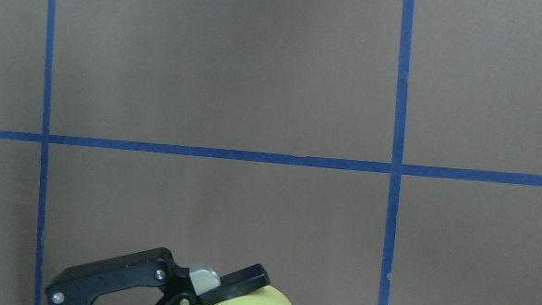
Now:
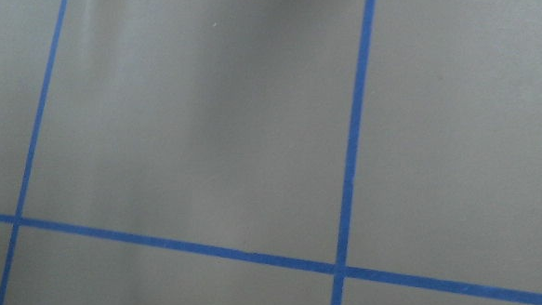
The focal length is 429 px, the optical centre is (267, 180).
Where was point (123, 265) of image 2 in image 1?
[168, 177]
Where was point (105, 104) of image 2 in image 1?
[127, 6]
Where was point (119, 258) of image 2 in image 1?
[163, 171]
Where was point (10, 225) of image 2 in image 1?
[38, 143]
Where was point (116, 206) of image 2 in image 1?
[154, 118]
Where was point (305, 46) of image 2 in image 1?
out of view
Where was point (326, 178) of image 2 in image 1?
[380, 76]
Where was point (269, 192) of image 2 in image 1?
[319, 94]
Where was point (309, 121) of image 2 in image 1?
[360, 15]
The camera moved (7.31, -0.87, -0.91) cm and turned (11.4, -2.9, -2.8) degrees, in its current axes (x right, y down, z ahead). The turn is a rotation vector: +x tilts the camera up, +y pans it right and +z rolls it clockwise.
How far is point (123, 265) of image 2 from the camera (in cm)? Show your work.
Same point in image 1: (168, 177)
Lens distortion: small
Corrected for the turn = (168, 177) rotated by (-11.4, 2.9, 2.8) degrees = (187, 259)
Parallax in x = 187 - 123 = 64 px
Pixels from centre = 187 - 267 = -80 px
Depth = (focal length * move right - pixels from centre * move ahead) / parallax = (429 * 7.31 - (-80) * (-0.91)) / 64 = (3135.99 - 72.8) / 64 = 3063.19 / 64 = 47.9 cm
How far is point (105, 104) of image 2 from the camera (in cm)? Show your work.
Same point in image 1: (127, 6)
Lens distortion: small
Corrected for the turn = (127, 6) rotated by (-11.4, 2.9, 2.8) degrees = (164, 95)
Parallax in x = 164 - 105 = 59 px
Pixels from centre = 164 - 267 = -103 px
Depth = (focal length * move right - pixels from centre * move ahead) / parallax = (429 * 7.31 - (-103) * (-0.91)) / 59 = (3135.99 - 93.73) / 59 = 3042.26 / 59 = 51.6 cm
